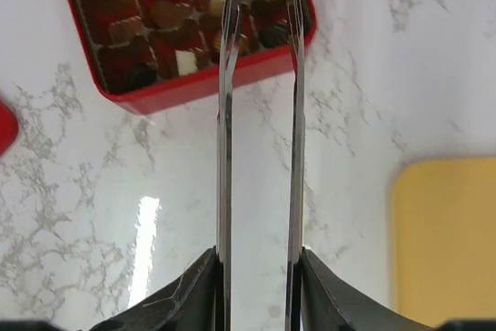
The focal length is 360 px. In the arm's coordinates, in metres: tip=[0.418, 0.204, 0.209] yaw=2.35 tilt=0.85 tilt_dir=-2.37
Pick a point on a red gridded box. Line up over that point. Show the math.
Red gridded box: at (262, 64)
Where the gripper would land: (256, 226)
Gap right in the image ~ 0.005 m
Gap up in the image ~ 0.136 m
Image right, in the arm's axes = (cos(yaw), sin(yaw)) = (cos(2.35), sin(2.35)) = (-0.703, 0.711)
Image up, in the arm's axes = (-sin(yaw), cos(yaw)) = (-0.711, -0.703)
Move = gap right * image right + gap up * image up = 0.005 * (-0.703, 0.711) + 0.136 * (-0.711, -0.703) = (-0.100, -0.092) m
New position = tip + move = (0.418, 0.204) + (-0.100, -0.092) = (0.318, 0.112) m
Length of the move = sqrt((-0.100)**2 + (-0.092)**2) = 0.136 m
Lined up before the move (within 0.02 m)? 0.136 >= 0.02, so no
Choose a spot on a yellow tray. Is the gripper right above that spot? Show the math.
Yellow tray: at (473, 221)
Where the gripper would land: (256, 226)
Gap right in the image ~ 0.211 m
Gap up in the image ~ 0.004 m
Image right, in the arm's axes = (cos(yaw), sin(yaw)) = (cos(2.35), sin(2.35)) = (-0.703, 0.711)
Image up, in the arm's axes = (-sin(yaw), cos(yaw)) = (-0.711, -0.703)
Move = gap right * image right + gap up * image up = 0.211 * (-0.703, 0.711) + 0.004 * (-0.711, -0.703) = (-0.151, 0.147) m
New position = tip + move = (0.418, 0.204) + (-0.151, 0.147) = (0.267, 0.351) m
Length of the move = sqrt((-0.151)**2 + 0.147**2) = 0.211 m
Lined up (within 0.02 m)? 0.211 >= 0.02, so no
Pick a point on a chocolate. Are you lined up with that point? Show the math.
Chocolate: at (168, 15)
Where the gripper would land: (256, 226)
Gap right in the image ~ -0.075 m
Gap up in the image ~ 0.181 m
Image right, in the arm's axes = (cos(yaw), sin(yaw)) = (cos(2.35), sin(2.35)) = (-0.703, 0.711)
Image up, in the arm's axes = (-sin(yaw), cos(yaw)) = (-0.711, -0.703)
Move = gap right * image right + gap up * image up = -0.075 * (-0.703, 0.711) + 0.181 * (-0.711, -0.703) = (-0.076, -0.181) m
New position = tip + move = (0.418, 0.204) + (-0.076, -0.181) = (0.342, 0.023) m
Length of the move = sqrt((-0.076)**2 + (-0.181)**2) = 0.196 m
Lined up (within 0.02 m)? 0.196 >= 0.02, so no
